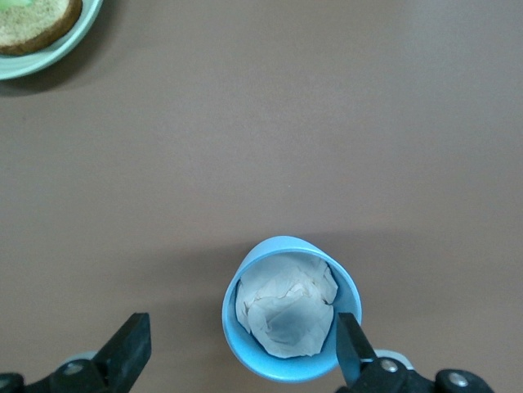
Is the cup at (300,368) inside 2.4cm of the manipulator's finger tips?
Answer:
No.
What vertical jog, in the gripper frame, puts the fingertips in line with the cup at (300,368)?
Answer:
4.1cm down.
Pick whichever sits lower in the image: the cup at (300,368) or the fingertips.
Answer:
The cup at (300,368).
